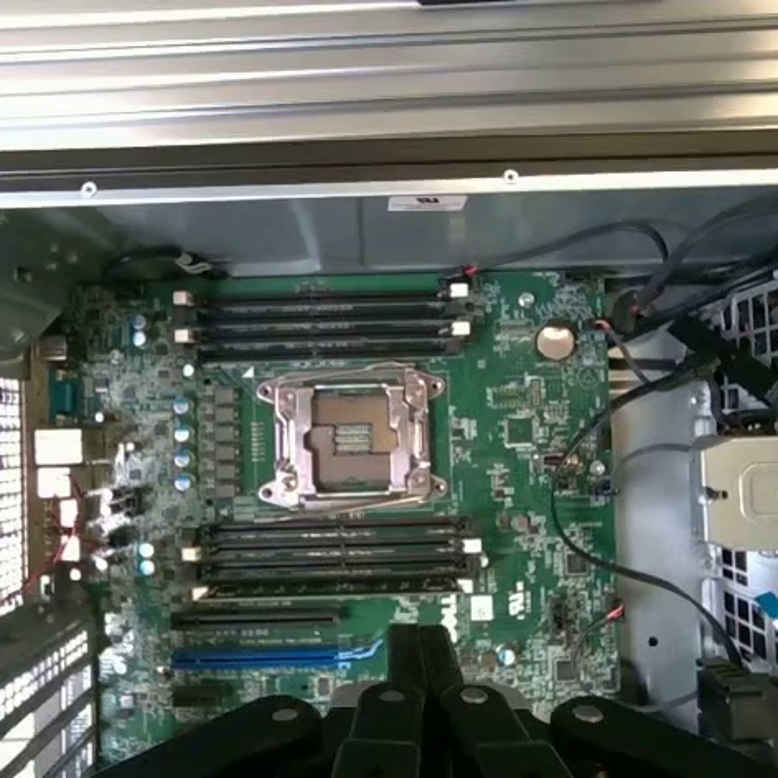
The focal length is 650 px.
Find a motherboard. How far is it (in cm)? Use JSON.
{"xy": [317, 468], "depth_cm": 35.3}
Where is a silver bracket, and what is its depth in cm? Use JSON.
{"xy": [768, 493], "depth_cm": 27.3}
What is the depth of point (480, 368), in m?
0.357
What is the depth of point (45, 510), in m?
0.337
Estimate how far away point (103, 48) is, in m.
0.387
